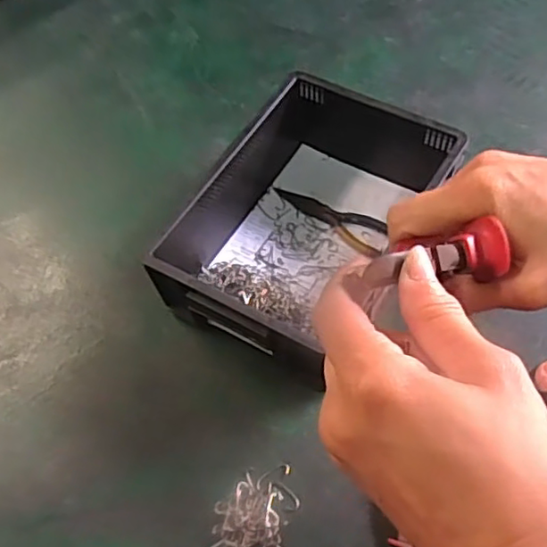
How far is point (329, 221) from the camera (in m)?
0.792
